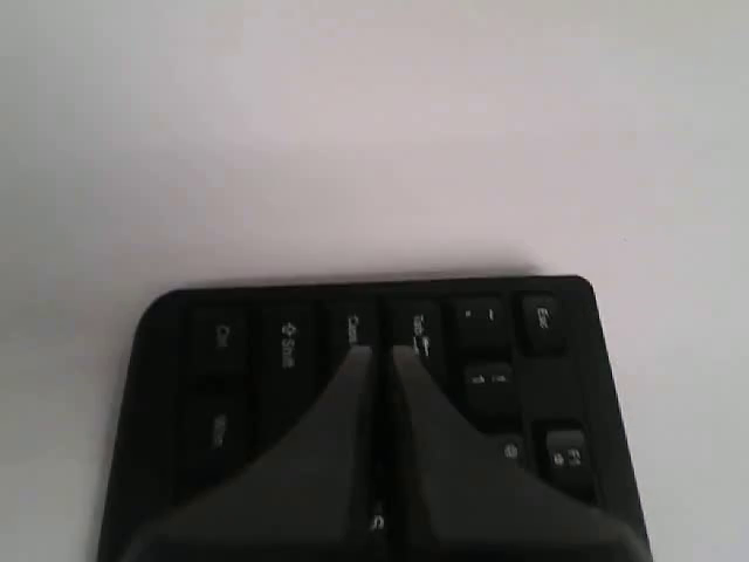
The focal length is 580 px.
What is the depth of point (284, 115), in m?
0.22
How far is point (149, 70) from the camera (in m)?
0.22
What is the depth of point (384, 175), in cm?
21.2
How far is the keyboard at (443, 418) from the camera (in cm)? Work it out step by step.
Real size ≈ 14.0 cm
Edge pixels: (120, 420), (621, 417)
Apparent size = √((621 − 120)² + (420 − 417)²) = 501 px
Depth = focal length × real size ÷ apparent size = 580 × 14.0 ÷ 501 = 16.2 cm
